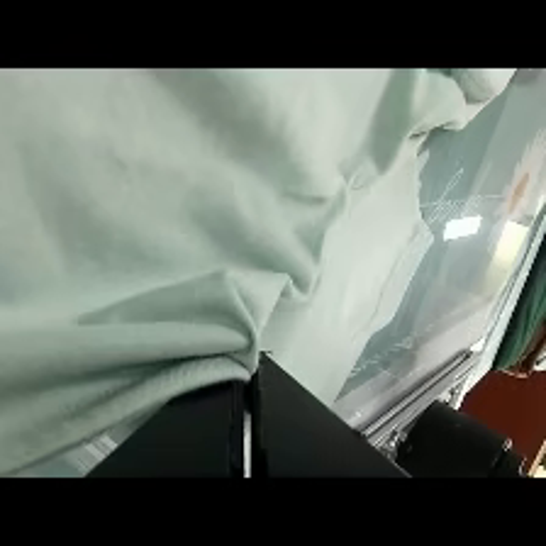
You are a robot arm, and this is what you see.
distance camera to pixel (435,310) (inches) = 18.3
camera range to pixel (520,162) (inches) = 18.9
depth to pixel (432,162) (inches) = 13.0
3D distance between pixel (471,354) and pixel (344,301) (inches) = 15.8
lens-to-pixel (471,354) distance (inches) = 25.4
